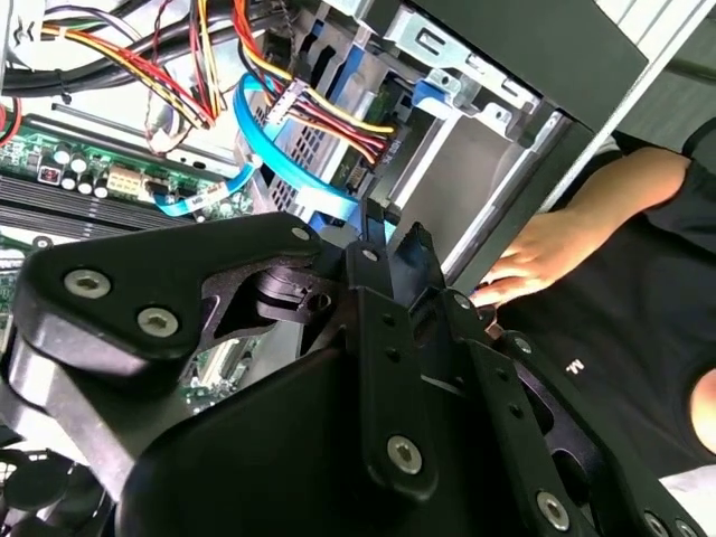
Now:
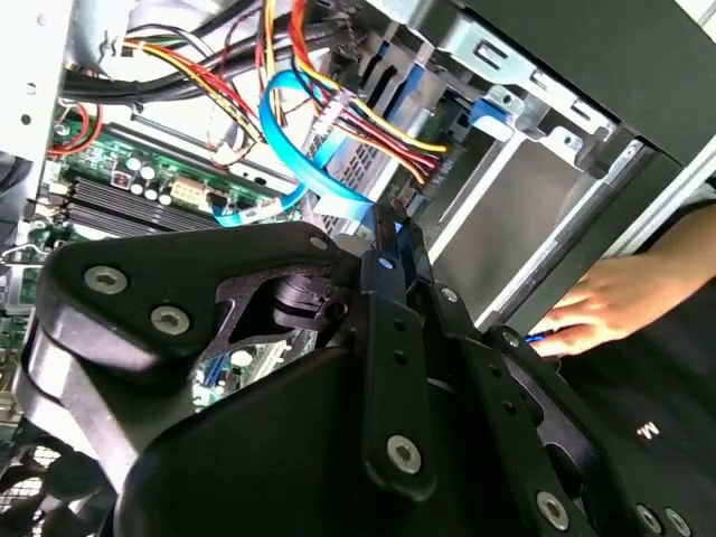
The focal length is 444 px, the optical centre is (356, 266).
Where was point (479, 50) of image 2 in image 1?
[420, 38]
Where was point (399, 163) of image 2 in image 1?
[350, 145]
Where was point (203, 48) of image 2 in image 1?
[129, 32]
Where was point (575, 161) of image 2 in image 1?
[505, 132]
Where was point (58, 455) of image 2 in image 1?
[14, 468]
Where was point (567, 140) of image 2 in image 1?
[498, 114]
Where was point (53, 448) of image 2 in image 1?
[7, 461]
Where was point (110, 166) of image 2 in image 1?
[34, 161]
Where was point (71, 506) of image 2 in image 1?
[39, 514]
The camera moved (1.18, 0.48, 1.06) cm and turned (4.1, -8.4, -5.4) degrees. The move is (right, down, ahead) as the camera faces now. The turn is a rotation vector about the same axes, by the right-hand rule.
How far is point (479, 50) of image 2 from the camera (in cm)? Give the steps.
Same point in image 1: (420, 38)
Lens distortion: small
With the camera's turn undone = (420, 38) rotated by (-4.1, 8.4, 5.4) degrees = (505, 80)
Disparity in y = 80 - 50 = 30 px
Pixels from centre = 80 - 266 = -186 px
Depth = (focal length * move down - pixels from centre * move ahead) / disparity = (444 * 0.48 - (-186) * 1.06) / 30 = (213.12 - (-197.16)) / 30 = 410.28 / 30 = 13.7 cm
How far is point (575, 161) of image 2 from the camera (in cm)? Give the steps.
Same point in image 1: (505, 132)
Lens distortion: small
With the camera's turn undone = (505, 132) rotated by (-4.1, 8.4, 5.4) degrees = (589, 177)
Disparity in y = 177 - 161 = 16 px
Pixels from centre = 177 - 266 = -89 px
Depth = (focal length * move down - pixels from centre * move ahead) / disparity = (444 * 0.48 - (-89) * 1.06) / 16 = (213.12 - (-94.34)) / 16 = 307.46 / 16 = 19.2 cm
